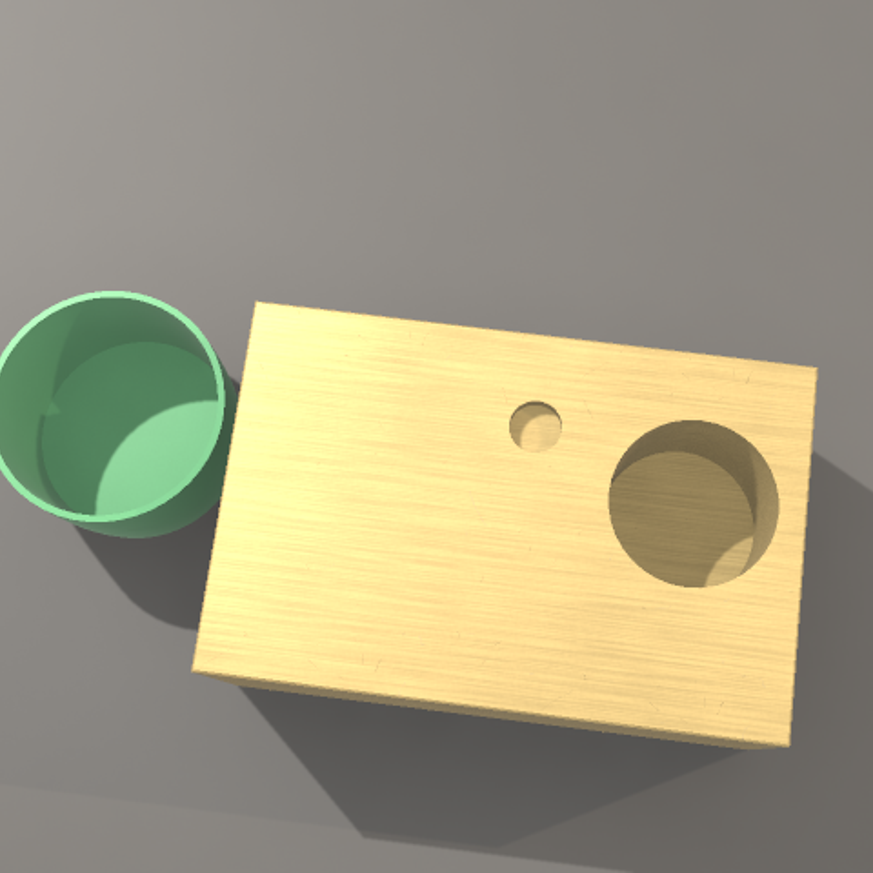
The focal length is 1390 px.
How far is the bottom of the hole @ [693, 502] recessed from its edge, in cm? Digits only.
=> 3.4
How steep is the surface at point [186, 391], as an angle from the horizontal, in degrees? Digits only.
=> 0
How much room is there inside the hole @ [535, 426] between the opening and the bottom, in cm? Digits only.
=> 0.4
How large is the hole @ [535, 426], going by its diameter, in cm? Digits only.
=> 1.2
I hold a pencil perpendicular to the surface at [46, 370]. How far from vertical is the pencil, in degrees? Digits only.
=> 87
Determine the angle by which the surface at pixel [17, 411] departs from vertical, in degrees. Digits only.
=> 2
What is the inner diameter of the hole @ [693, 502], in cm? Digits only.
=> 3.9
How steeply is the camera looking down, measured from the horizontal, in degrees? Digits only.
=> 76
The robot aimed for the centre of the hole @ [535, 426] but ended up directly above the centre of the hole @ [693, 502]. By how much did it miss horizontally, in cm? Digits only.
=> 4.0
